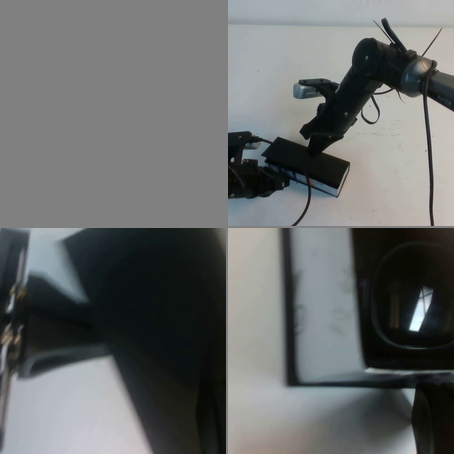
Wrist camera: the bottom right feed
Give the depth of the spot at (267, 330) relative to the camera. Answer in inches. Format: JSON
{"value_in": 5.0}

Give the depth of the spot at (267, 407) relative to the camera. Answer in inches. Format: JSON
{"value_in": 4.8}

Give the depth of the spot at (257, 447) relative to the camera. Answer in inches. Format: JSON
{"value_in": 4.6}

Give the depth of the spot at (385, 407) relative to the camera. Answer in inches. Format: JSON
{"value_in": 5.3}

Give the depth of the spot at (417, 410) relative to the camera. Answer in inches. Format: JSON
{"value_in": 4.4}

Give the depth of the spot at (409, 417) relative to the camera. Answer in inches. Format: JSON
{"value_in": 5.6}

